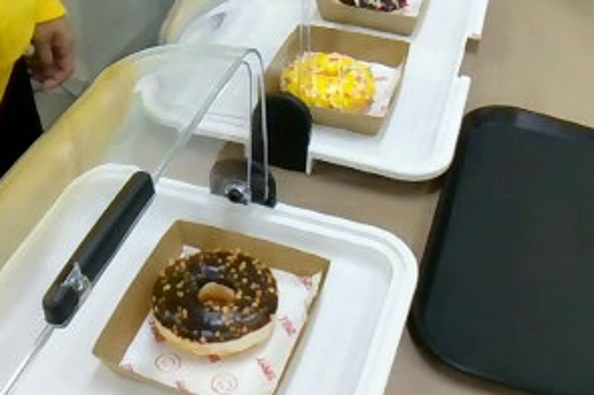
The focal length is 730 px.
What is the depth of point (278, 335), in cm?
52.9
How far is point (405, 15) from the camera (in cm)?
83.3
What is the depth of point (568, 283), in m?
0.563
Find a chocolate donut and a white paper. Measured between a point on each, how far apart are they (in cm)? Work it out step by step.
Chocolate donut: at (212, 297), depth ≈ 52.9 cm
White paper: at (244, 381), depth ≈ 50.4 cm
Gap in the image plane ≈ 6.2 cm
Depth gap = 52.9 - 50.4 = 2.5 cm
Distance = √(gap in the image plane² + depth gap²) = √(6.2² + 2.5²) = 6.7 cm
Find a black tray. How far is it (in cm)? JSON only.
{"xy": [566, 275], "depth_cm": 57.0}
